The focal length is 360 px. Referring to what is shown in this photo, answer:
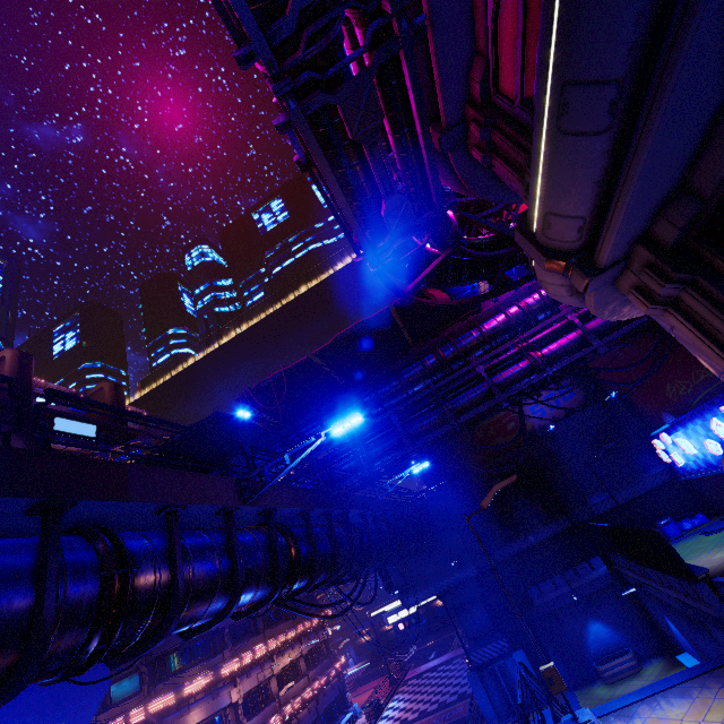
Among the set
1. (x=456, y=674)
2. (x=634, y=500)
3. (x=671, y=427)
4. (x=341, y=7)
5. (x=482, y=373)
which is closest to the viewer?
(x=341, y=7)

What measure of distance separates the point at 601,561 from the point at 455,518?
916 centimetres

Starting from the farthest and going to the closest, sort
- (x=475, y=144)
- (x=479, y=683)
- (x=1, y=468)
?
(x=479, y=683), (x=475, y=144), (x=1, y=468)

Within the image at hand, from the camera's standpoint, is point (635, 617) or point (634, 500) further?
point (634, 500)

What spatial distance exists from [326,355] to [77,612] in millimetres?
13480

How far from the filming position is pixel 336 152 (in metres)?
7.64

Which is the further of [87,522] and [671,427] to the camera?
[671,427]

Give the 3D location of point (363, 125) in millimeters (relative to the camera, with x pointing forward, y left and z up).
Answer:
(6895, -32, 4514)

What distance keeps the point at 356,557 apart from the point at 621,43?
540 inches

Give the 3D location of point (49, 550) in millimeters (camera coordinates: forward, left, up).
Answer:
(4457, 3851, -2319)

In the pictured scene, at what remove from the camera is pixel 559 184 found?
4934mm

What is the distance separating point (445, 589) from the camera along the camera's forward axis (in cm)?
2553

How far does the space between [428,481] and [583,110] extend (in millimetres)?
29239

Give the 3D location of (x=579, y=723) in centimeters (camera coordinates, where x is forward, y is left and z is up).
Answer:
(811, -488, -810)

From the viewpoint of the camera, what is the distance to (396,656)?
53.9 meters

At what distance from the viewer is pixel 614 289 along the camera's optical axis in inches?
256

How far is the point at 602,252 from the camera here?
5391 millimetres

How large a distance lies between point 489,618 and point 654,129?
96.1 ft

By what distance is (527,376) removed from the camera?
57.8 feet

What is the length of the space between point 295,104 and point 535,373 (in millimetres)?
15706

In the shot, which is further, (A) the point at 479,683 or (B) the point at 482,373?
(A) the point at 479,683

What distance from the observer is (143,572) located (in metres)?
5.55

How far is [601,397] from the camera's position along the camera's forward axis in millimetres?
28156
